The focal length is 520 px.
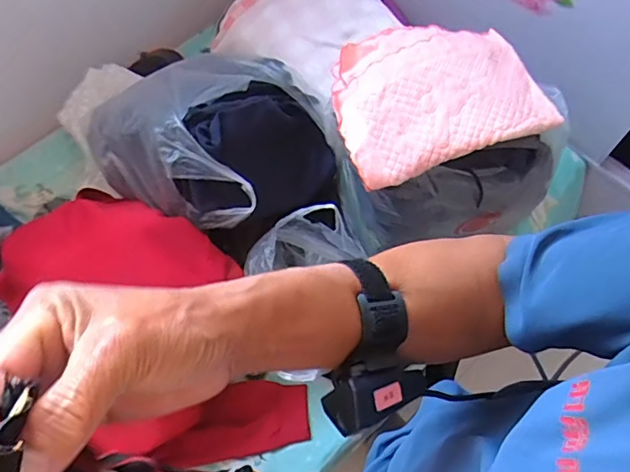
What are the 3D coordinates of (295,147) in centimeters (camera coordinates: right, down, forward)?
(-3.7, -17.5, 102.2)

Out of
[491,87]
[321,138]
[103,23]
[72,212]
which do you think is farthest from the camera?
[103,23]

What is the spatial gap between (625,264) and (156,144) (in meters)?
0.755

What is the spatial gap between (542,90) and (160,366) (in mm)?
832

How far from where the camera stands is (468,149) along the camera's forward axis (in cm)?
81.0

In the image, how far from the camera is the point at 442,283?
0.349 metres

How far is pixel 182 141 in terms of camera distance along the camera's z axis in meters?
0.860

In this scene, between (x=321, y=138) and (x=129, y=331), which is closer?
(x=129, y=331)

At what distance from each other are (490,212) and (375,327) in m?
0.689

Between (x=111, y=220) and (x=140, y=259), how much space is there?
0.322 ft

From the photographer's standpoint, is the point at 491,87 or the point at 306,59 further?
the point at 306,59

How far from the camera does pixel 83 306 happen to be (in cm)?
24.1

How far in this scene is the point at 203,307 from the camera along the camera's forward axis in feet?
0.854

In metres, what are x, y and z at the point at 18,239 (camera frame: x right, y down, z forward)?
(-0.512, 0.007, 0.928)

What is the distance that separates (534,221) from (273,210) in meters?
0.620

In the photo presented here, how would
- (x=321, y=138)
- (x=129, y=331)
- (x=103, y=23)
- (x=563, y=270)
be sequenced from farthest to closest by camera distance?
(x=103, y=23)
(x=321, y=138)
(x=563, y=270)
(x=129, y=331)

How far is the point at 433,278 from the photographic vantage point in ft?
1.146

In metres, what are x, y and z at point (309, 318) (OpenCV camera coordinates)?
(-0.003, 0.048, 0.303)

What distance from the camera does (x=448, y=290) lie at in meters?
0.348

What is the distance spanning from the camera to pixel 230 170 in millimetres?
884

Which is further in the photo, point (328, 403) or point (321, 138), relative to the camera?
point (321, 138)

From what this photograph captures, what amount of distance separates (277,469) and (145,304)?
0.805 meters

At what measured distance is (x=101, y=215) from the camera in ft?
3.009
